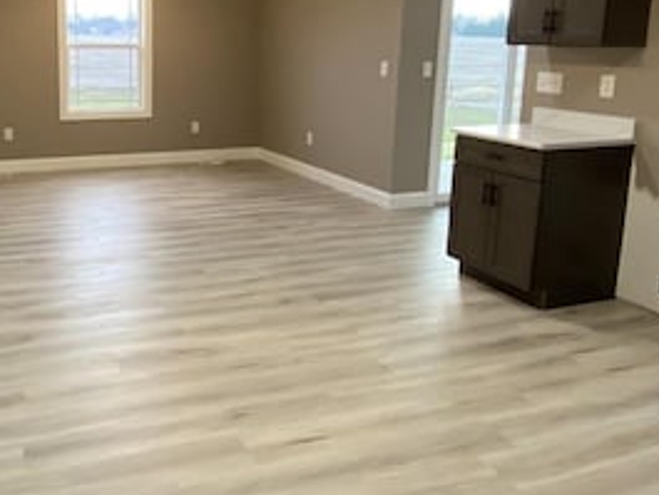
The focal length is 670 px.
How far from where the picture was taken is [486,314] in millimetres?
4010

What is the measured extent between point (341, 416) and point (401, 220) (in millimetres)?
3066

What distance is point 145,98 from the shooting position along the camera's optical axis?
7.08 metres

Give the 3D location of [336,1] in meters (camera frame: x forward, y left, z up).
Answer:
(6.32, -0.05, 2.33)

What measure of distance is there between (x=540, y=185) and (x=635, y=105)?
0.72 m

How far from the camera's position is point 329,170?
678 centimetres

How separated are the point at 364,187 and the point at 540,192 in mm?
2492

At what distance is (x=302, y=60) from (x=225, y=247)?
301 cm

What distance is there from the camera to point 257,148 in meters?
7.96

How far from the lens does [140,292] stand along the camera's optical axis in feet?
12.5

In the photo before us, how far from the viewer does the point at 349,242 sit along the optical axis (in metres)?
5.05

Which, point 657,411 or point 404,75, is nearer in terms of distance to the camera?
point 657,411

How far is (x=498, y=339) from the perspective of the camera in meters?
3.72

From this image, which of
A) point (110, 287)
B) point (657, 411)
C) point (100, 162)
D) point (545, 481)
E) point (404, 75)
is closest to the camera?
point (545, 481)

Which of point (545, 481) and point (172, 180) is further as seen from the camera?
point (172, 180)

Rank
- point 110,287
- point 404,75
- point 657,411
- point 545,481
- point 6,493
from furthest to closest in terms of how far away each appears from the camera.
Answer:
point 404,75 → point 110,287 → point 657,411 → point 545,481 → point 6,493

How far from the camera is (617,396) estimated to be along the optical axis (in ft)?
10.8

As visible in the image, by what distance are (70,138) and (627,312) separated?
515 centimetres

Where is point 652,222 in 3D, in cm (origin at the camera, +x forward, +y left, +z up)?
(421, -165, 18)

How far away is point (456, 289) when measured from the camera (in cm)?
433

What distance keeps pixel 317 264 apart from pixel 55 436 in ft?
7.70

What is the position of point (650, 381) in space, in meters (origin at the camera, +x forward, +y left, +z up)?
(3.46, -1.30, -0.53)
